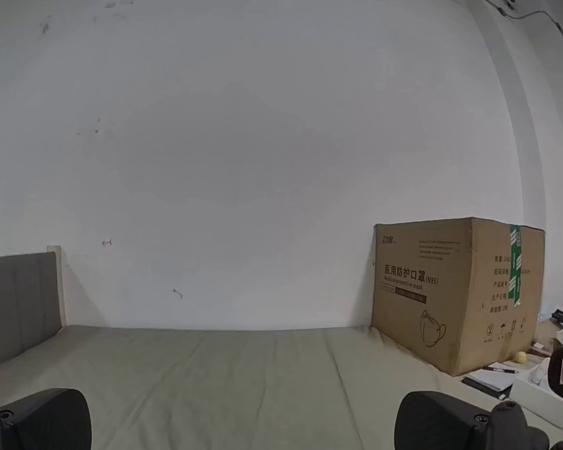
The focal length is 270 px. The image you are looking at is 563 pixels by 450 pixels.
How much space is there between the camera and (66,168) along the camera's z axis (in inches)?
38.70

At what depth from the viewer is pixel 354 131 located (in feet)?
4.30

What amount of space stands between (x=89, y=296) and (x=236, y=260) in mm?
707

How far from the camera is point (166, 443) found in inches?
15.20

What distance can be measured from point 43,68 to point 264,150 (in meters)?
1.32

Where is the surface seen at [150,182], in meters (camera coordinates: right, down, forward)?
(-0.556, -0.196, 1.082)

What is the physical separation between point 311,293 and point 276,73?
107.4 cm

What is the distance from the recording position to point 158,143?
1.09 meters

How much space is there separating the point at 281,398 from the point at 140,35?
168.1 cm

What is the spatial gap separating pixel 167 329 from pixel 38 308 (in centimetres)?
57.2

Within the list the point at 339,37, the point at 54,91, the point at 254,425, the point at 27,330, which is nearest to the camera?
the point at 254,425

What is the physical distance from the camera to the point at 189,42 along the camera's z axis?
3.736 ft

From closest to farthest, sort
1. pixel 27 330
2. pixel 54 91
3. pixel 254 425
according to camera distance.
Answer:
pixel 254 425 → pixel 27 330 → pixel 54 91

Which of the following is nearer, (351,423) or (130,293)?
(351,423)

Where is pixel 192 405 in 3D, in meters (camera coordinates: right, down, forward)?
(-0.208, 0.437, 0.539)

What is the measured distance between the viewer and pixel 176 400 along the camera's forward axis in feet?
1.80

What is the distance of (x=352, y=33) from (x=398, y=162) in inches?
31.94

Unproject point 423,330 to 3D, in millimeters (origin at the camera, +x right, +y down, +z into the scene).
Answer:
(555, 381, 911)

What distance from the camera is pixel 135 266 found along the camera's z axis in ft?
3.46

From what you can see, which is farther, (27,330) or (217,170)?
(217,170)

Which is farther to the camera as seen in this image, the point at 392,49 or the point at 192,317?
the point at 392,49

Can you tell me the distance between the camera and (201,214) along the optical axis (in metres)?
1.13

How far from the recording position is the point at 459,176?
147.3 centimetres
